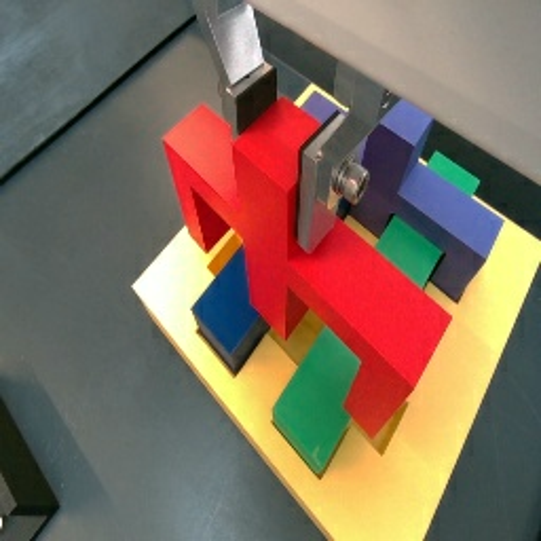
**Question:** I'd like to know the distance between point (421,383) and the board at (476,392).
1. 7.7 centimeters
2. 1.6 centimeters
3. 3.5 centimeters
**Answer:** 3. 3.5 centimeters

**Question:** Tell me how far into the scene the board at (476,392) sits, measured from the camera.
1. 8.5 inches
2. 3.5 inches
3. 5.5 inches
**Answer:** 1. 8.5 inches

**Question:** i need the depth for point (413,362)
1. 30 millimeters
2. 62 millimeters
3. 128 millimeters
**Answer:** 3. 128 millimeters

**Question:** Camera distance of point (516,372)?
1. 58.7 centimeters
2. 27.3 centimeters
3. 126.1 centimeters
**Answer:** 2. 27.3 centimeters

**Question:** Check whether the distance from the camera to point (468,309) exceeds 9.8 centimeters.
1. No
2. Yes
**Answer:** 2. Yes

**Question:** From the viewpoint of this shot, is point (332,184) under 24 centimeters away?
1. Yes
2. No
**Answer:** 1. Yes

